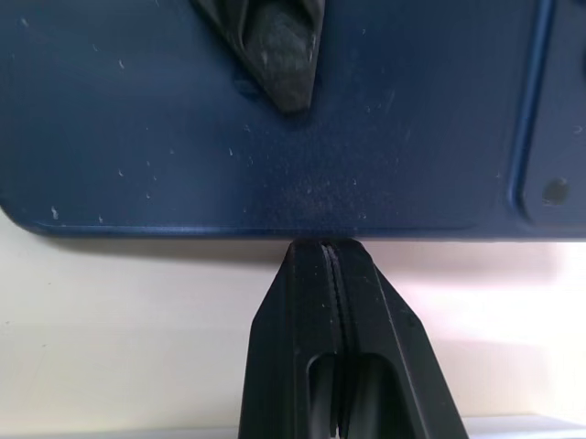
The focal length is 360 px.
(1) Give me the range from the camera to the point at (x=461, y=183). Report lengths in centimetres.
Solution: I'd say 8.8 centimetres.
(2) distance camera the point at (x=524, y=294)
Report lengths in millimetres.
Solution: The depth is 123 millimetres.
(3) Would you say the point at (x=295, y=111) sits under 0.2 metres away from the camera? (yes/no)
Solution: yes
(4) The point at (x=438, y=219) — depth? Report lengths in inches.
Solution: Estimated at 3.5 inches.
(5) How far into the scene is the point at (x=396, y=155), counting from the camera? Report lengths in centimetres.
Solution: Roughly 8.6 centimetres.
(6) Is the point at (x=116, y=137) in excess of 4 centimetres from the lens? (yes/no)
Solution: yes
